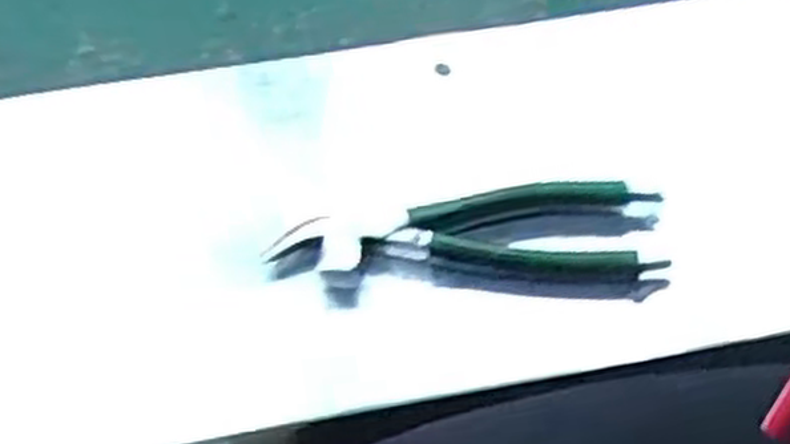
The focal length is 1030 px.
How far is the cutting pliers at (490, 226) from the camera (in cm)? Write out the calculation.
Edges: (266, 262), (667, 262)
Physical span parallel to the image plane ≈ 20.0 cm
Apparent span = 667 - 266 = 401 px
Distance = focal length · physical span / apparent span = 1030 · 20.0 / 401 = 51.4 cm
